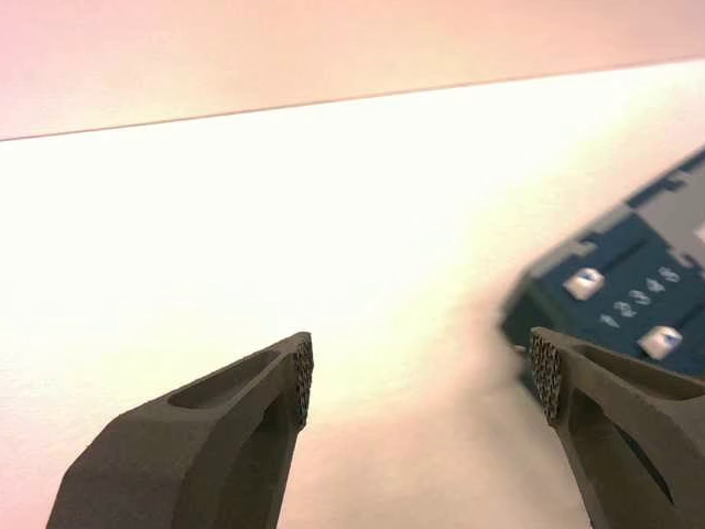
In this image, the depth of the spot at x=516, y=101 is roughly 0.49m.
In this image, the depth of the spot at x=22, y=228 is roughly 0.43m.
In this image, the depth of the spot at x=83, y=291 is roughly 0.40m.
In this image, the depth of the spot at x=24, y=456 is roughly 0.34m.
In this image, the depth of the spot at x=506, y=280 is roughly 0.40m.
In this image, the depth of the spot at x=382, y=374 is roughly 0.36m.
